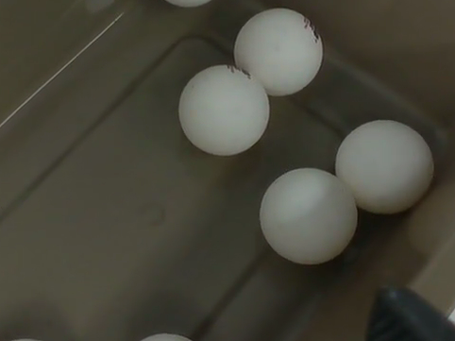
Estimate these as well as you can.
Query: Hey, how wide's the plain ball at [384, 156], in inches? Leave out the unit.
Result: 1.5
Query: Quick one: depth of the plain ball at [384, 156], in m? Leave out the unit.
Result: 0.369
